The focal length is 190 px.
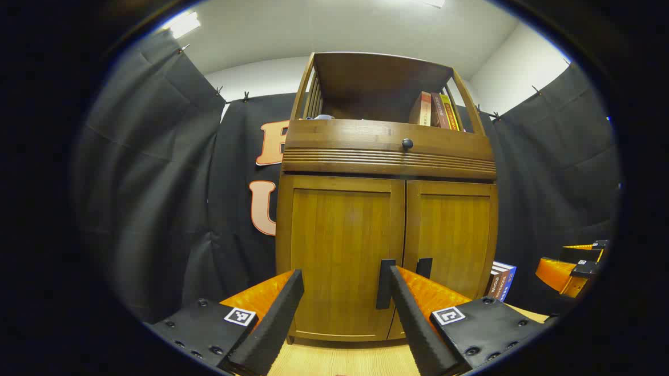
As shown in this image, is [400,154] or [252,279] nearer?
[400,154]

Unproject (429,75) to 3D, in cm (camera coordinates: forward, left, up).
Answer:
(56.3, -40.0, 55.1)

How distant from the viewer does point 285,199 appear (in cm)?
41.8

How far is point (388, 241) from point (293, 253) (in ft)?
0.74

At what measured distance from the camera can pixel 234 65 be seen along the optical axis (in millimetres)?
1599

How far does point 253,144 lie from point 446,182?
0.98 meters

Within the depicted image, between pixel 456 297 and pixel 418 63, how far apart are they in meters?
0.83

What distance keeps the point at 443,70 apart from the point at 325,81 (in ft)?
1.74

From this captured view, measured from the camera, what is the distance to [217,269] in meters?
0.79

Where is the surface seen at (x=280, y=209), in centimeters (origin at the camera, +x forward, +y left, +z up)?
(41.7, 12.8, -5.8)

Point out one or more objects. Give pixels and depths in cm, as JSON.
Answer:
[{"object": "shoe cabinet", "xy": [388, 207], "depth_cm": 40.1}]

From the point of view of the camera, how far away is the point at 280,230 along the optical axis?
41.1 centimetres

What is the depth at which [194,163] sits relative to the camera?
0.77 m

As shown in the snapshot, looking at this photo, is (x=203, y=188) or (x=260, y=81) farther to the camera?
(x=260, y=81)

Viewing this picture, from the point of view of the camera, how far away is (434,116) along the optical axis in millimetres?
568

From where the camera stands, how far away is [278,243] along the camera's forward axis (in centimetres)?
40.7

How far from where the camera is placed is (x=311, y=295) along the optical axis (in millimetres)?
390

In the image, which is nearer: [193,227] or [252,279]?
[193,227]
